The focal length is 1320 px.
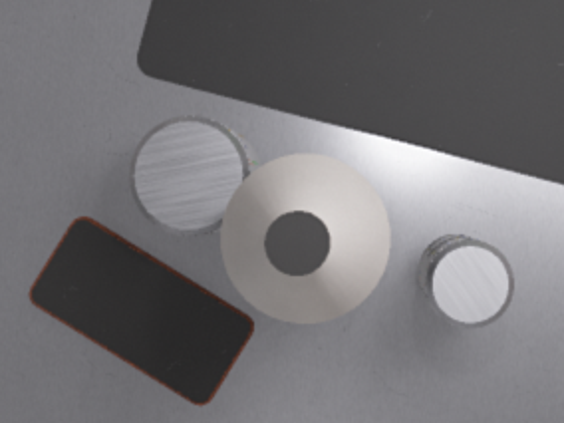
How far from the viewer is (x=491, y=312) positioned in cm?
77.9

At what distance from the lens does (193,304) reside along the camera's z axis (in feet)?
3.01

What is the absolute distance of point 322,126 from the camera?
36.16 inches

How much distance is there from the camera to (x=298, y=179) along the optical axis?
661 millimetres

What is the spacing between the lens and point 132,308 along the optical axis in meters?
0.92

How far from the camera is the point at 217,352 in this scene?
3.007ft

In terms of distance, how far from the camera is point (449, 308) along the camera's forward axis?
78.1cm

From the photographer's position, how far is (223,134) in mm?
813
